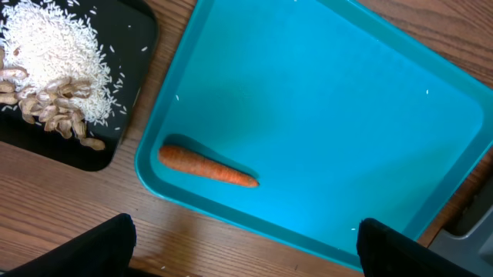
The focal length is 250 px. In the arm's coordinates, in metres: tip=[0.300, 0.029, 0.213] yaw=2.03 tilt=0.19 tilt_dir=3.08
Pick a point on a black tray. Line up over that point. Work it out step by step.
Black tray: pixel (122, 12)
Going straight down, the gripper lands at: (229, 116)
Offset right in the picture ≈ -0.110 m
Offset up in the picture ≈ 0.112 m
Picture right, in the arm's axes = (cos(yaw), sin(yaw)) = (cos(2.03), sin(2.03)) = (-0.443, 0.896)
Picture up, in the arm's axes = (-sin(yaw), cos(yaw)) = (-0.896, -0.443)
Move = offset right * picture right + offset up * picture up = -0.110 * (-0.443, 0.896) + 0.112 * (-0.896, -0.443) = (-0.052, -0.148) m
New position = tip + move = (0.300, 0.029) + (-0.052, -0.148) = (0.248, -0.119) m
Length of the move = sqrt((-0.052)^2 + (-0.148)^2) = 0.157 m
Lined up before the move (within 0.02 m)? 0.157 >= 0.02, so no
